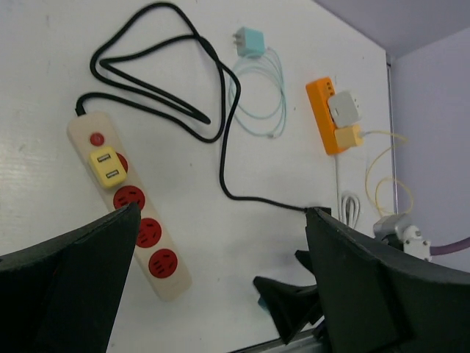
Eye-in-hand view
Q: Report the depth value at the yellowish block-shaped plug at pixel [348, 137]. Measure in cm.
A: 56.6 cm
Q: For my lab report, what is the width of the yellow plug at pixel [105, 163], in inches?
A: 1.0 in
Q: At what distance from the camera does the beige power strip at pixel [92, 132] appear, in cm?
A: 33.1 cm
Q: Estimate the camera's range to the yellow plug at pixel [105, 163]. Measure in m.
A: 0.291 m
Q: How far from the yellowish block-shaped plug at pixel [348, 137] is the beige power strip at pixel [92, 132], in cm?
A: 45.6 cm
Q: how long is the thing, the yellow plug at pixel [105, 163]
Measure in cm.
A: 4.0 cm
